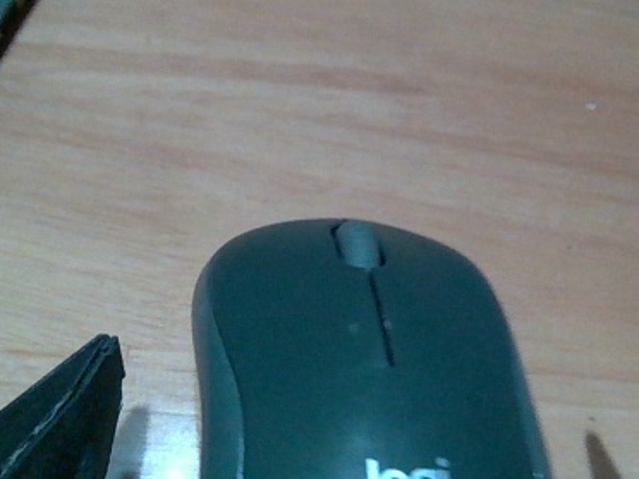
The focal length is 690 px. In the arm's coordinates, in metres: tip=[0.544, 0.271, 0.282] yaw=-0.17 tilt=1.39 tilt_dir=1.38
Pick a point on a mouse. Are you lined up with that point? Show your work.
Mouse: at (373, 426)
Where the gripper would land if it went straight down: (390, 369)
Offset right in the image ~ -0.003 m
Offset up in the image ~ -0.010 m
Image right, in the arm's axes = (cos(yaw), sin(yaw)) = (cos(-0.17), sin(-0.17)) = (0.986, -0.169)
Image up, in the arm's axes = (-sin(yaw), cos(yaw)) = (0.169, 0.986)
Move = offset right * image right + offset up * image up = -0.003 * (0.986, -0.169) + (-0.010) * (0.169, 0.986) = (-0.005, -0.009) m
Goal = tip + move = (0.544, 0.271) + (-0.005, -0.009) = (0.539, 0.262) m
Length of the move = sqrt((-0.005)**2 + (-0.009)**2) = 0.010 m
Lined up (within 0.02 m)? 0.010 < 0.02, so yes
